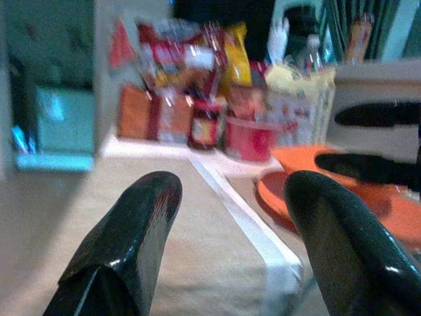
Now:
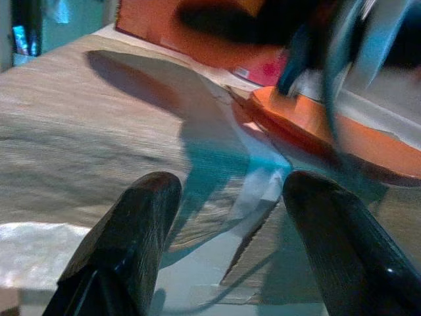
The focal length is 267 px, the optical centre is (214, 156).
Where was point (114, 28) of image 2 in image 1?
[117, 136]
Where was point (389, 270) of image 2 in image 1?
on the gripper
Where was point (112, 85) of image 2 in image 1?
hidden
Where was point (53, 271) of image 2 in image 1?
out of view
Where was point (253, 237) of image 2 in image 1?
out of view
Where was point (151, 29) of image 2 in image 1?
[148, 132]
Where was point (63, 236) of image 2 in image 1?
out of view
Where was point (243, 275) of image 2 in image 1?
out of view
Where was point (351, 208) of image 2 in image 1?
on the gripper
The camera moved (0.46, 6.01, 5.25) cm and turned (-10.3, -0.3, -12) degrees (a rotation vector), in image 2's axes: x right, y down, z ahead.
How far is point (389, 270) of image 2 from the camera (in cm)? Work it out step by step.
Match in image 1: it moves with the camera, so can't triangulate
Depth ≈ 5.5 cm
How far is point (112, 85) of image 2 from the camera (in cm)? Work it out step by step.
Match in image 1: hidden, so can't triangulate
Depth ≈ 23.0 cm
